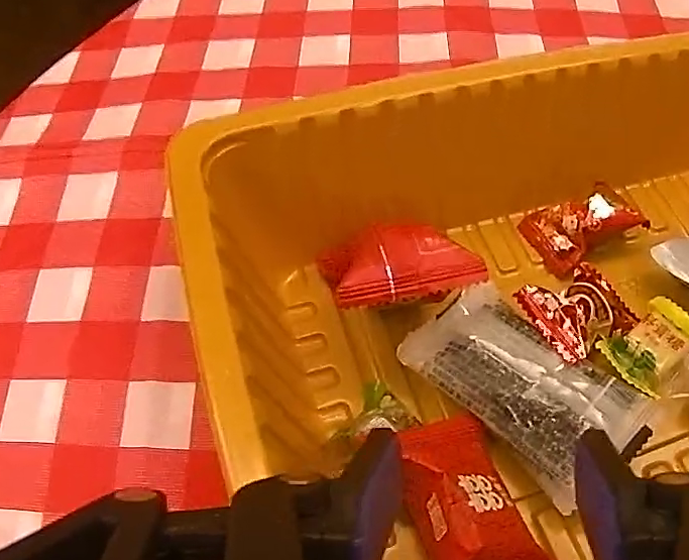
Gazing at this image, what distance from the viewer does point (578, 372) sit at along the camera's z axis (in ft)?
0.80

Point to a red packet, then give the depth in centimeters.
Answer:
(472, 513), 20.9 centimeters

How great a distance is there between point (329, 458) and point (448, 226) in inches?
4.60

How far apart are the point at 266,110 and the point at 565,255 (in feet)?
0.43

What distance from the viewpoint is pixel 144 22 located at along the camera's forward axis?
0.43 meters

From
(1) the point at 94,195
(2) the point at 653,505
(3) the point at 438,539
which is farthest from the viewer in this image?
(1) the point at 94,195

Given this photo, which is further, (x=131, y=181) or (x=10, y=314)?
(x=131, y=181)

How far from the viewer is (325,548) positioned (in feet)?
0.31

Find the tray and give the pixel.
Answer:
[270, 270]

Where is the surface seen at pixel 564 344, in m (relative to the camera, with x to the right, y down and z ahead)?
(0.076, 0.023, 0.252)

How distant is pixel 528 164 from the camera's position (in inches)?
12.12

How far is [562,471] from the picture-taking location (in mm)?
230

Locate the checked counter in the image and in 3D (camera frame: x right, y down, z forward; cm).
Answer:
(8, 250), at (-16.1, -1.3, 33.2)

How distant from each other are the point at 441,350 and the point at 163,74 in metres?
0.24

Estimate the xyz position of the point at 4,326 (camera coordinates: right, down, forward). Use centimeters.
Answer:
(-15.0, 2.0, 30.6)

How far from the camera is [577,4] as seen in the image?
422mm

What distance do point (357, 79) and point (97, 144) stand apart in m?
0.14

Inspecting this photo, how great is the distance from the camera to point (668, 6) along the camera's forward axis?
422mm

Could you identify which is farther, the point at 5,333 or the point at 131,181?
the point at 131,181

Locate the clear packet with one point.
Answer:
(512, 381)

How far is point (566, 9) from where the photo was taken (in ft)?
1.38
